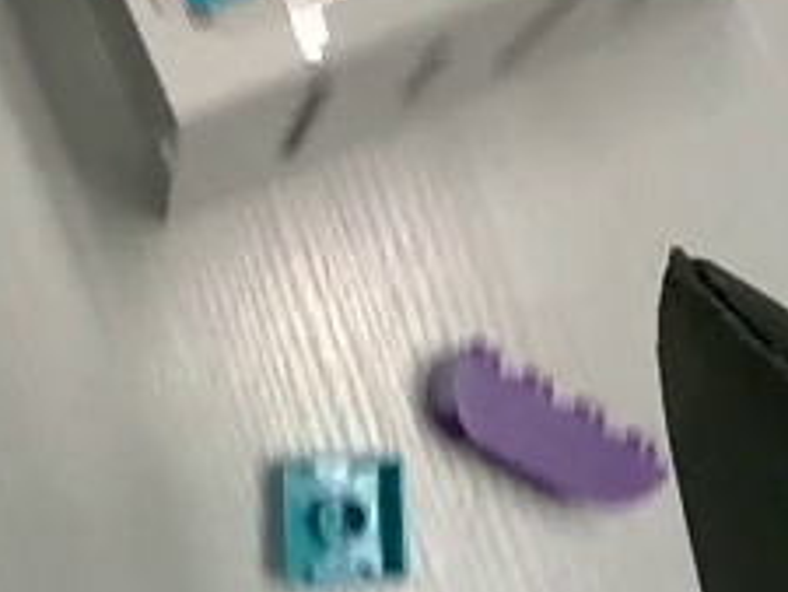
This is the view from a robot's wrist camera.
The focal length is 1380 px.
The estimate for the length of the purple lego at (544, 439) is 2.5 in.
